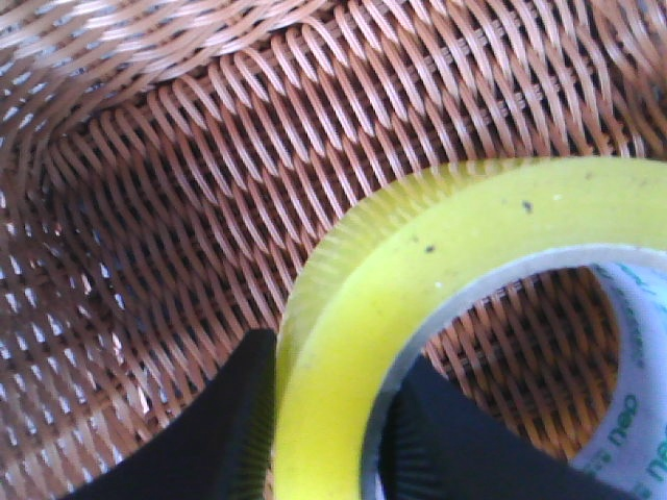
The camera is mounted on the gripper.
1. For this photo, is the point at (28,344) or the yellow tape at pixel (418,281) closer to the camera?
the yellow tape at pixel (418,281)
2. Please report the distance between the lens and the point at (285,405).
about 0.084 metres
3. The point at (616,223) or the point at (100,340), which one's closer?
the point at (616,223)
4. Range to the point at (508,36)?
about 0.163 metres
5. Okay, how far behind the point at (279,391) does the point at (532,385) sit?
about 0.080 metres
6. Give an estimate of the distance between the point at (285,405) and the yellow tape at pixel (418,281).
about 0.030 metres
